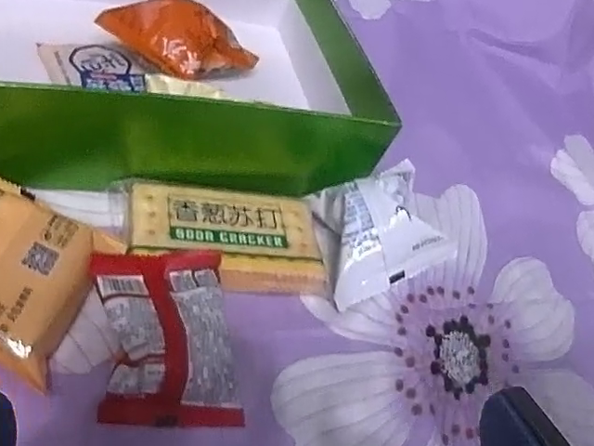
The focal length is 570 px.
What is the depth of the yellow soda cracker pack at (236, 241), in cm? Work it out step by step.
True size ≈ 10.1 cm
Edges: (127, 228), (319, 251)
Apparent size = sqrt((319 - 127)^2 + (251 - 228)^2) = 193 px
Distance from the camera = focal length * true size / apparent size = 570 * 10.1 / 193 = 29.8 cm
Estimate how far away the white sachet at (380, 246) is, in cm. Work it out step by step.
True size ≈ 5.9 cm
Edges: (350, 183), (398, 282)
Apparent size = sqrt((398 - 350)^2 + (282 - 183)^2) = 110 px
Distance from the camera = focal length * true size / apparent size = 570 * 5.9 / 110 = 30.6 cm
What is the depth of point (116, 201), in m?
0.30
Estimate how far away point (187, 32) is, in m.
0.34
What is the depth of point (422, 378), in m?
0.28
